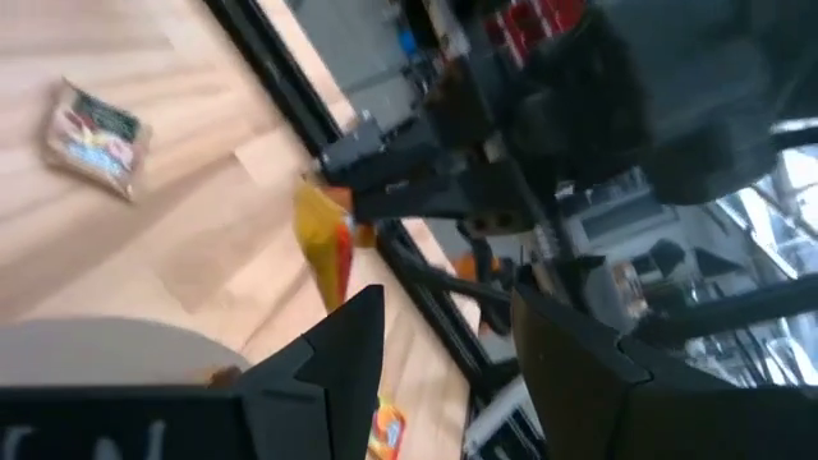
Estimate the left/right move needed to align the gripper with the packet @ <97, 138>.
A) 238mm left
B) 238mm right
A

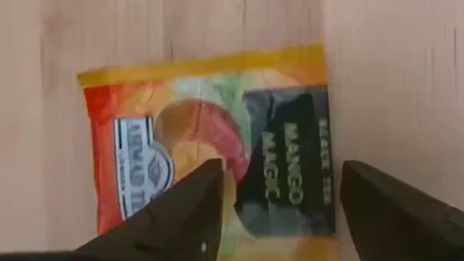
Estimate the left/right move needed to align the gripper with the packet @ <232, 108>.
16mm left

